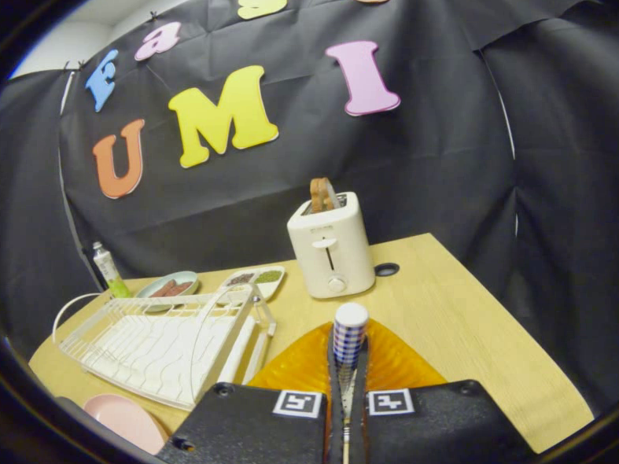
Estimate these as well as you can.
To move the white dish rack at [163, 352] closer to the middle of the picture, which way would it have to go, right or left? right
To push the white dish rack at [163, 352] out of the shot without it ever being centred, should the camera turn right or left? right
